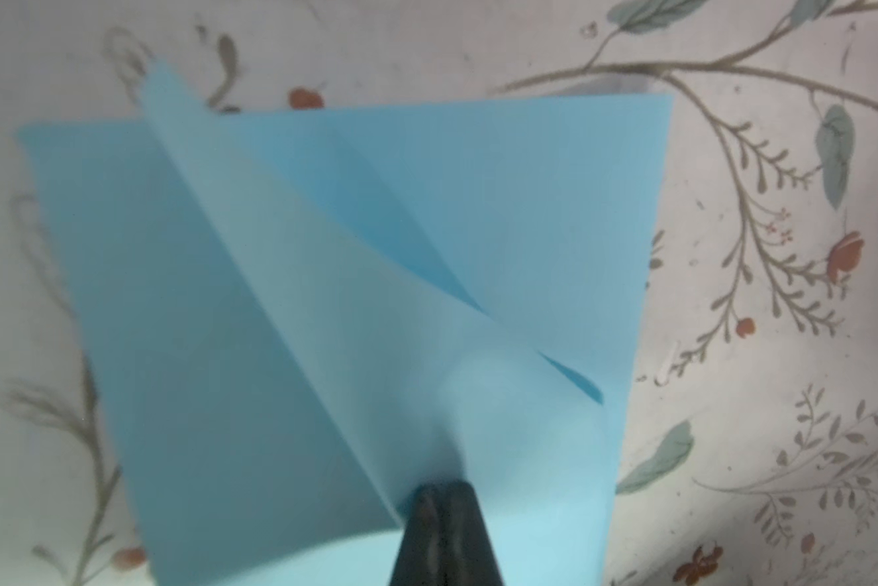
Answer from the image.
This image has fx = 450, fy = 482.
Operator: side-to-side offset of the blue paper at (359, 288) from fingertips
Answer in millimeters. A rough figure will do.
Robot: left by 14 millimetres
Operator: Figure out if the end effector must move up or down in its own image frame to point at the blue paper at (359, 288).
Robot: up
